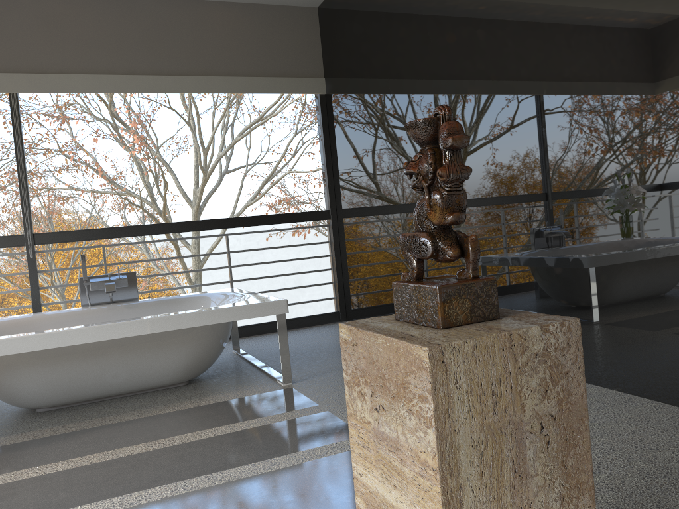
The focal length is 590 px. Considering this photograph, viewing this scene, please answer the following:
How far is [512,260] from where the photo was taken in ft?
11.0

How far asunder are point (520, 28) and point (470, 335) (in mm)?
2672

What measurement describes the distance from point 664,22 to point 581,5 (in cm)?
47

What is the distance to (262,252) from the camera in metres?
7.16

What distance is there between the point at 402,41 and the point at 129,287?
8.88 feet

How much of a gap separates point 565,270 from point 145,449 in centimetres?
218

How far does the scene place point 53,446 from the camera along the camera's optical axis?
2.74m

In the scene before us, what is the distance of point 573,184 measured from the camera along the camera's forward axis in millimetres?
2886

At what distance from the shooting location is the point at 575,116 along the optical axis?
9.28ft

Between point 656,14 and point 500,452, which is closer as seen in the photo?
point 500,452

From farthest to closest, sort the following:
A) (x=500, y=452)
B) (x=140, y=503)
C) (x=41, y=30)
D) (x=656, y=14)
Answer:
1. (x=41, y=30)
2. (x=656, y=14)
3. (x=140, y=503)
4. (x=500, y=452)

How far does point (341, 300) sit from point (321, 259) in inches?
80.6

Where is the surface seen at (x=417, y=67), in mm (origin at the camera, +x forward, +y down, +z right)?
(4073, -1257, 540)

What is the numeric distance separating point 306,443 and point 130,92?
3601 millimetres

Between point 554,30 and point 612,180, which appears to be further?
point 554,30

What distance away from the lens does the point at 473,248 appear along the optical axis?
1009mm

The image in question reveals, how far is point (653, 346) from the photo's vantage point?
2.56 m

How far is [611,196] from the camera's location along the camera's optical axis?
106 inches

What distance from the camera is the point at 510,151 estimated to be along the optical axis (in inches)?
129

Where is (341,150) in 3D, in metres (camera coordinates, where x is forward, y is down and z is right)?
(5.39, -0.90, 0.02)

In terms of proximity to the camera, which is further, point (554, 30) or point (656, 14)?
point (554, 30)

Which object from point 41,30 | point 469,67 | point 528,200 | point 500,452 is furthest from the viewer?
point 41,30

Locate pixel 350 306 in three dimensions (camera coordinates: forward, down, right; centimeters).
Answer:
(556, 55, 10)
